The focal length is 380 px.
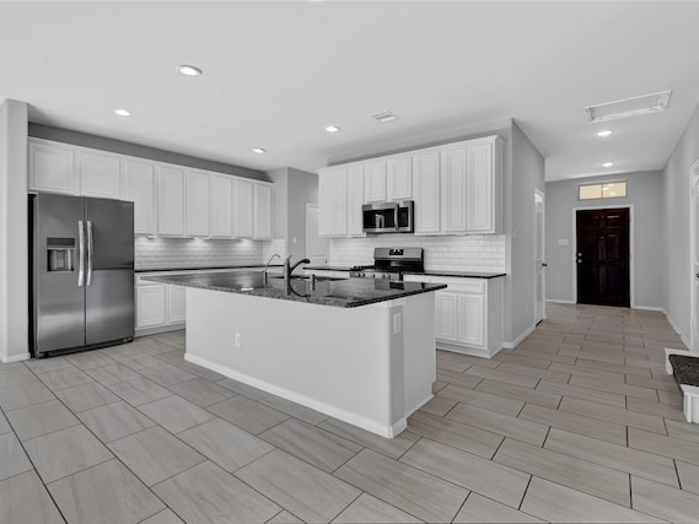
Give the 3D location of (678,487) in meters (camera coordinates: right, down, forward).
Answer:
(1.64, 1.12, 1.89)

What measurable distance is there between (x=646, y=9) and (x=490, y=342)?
308 cm

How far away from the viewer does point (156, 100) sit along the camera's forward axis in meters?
3.86

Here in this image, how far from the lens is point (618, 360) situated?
4.05 m

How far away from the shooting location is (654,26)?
2621 mm

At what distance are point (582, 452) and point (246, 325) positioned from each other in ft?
8.46

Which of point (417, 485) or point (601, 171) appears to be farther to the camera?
point (601, 171)

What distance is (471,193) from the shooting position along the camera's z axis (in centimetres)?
451

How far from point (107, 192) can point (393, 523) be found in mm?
5158

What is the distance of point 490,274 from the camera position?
14.7 feet

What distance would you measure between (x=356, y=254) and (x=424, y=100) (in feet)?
8.88

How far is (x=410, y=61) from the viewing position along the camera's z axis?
310 centimetres

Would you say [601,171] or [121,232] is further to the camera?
[601,171]

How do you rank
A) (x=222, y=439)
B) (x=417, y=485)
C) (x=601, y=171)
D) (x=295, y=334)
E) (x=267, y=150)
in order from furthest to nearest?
(x=601, y=171) → (x=267, y=150) → (x=295, y=334) → (x=222, y=439) → (x=417, y=485)

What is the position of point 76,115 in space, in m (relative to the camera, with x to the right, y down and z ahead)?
(-3.14, -1.68, 4.33)

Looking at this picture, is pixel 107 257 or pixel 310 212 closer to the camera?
pixel 107 257

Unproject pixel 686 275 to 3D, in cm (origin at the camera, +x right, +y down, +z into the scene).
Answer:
(420, 17, 475)

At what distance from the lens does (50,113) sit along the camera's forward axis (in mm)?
4250

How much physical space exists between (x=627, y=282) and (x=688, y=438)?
20.9ft

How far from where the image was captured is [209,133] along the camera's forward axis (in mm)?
4993

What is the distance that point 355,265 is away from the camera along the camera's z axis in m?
6.02

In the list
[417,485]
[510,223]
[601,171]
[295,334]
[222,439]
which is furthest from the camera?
[601,171]

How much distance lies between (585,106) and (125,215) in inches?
216
